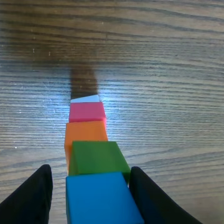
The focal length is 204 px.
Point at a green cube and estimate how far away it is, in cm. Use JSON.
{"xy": [97, 157], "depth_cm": 9.7}
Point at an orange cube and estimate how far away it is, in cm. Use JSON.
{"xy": [85, 133], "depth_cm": 12.6}
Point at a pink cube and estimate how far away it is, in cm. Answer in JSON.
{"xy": [86, 111], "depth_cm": 14.9}
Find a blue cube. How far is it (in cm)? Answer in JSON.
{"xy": [99, 198], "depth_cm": 7.6}
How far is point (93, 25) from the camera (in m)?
0.161
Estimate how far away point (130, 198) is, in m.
0.077
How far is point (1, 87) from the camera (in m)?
0.180
